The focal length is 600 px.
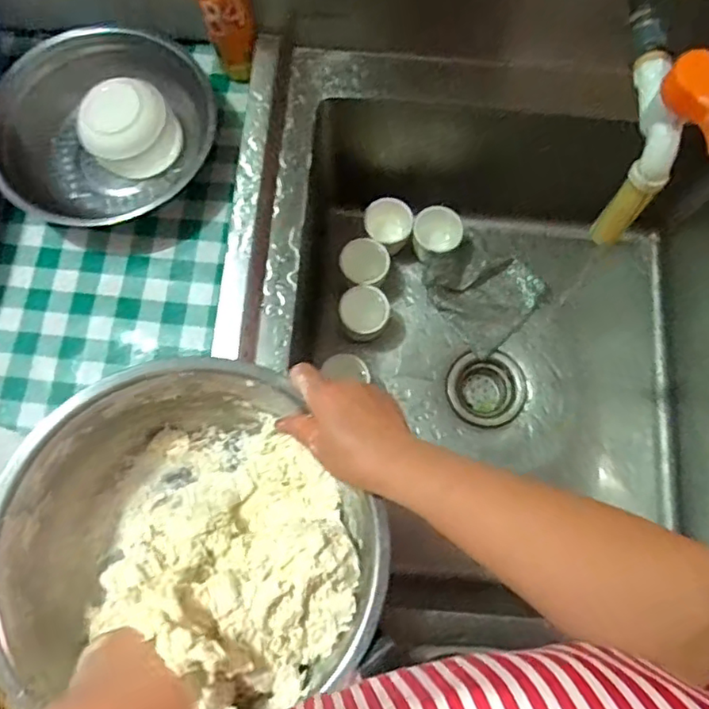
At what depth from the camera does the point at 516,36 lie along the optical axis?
86.6 cm

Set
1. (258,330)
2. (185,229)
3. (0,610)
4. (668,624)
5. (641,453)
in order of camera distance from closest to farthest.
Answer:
1. (668,624)
2. (0,610)
3. (258,330)
4. (185,229)
5. (641,453)

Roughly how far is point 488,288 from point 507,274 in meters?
0.04

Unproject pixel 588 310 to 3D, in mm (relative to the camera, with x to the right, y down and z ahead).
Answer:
(341, -64, 876)

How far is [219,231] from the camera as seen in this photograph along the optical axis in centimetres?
68.2

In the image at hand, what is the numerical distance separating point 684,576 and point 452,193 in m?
0.70

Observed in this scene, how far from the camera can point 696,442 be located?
77.7cm

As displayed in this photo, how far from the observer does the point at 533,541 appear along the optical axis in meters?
0.36

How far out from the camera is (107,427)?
50.3cm

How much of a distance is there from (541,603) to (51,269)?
23.44 inches

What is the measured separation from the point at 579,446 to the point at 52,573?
0.65m

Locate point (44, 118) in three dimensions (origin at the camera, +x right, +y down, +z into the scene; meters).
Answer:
(-0.345, -0.263, 0.670)

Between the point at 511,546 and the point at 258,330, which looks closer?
the point at 511,546

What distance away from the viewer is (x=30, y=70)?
2.127 feet

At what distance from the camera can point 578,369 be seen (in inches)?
33.91

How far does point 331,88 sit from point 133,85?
0.706 ft

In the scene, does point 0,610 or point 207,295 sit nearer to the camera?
point 0,610

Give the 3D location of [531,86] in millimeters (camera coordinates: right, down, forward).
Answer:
(259, -391, 878)

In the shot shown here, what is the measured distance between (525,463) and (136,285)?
538 mm

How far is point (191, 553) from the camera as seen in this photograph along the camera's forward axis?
0.47 metres

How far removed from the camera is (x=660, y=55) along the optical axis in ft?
1.32

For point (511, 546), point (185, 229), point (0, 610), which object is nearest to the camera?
point (511, 546)
